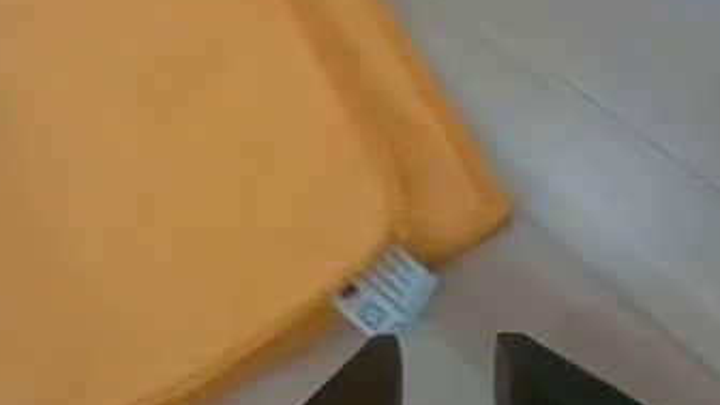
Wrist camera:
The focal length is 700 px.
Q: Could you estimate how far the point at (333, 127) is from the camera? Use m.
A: about 0.172 m
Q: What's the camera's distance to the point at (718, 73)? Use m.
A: about 0.152 m
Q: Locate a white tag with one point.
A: (388, 296)
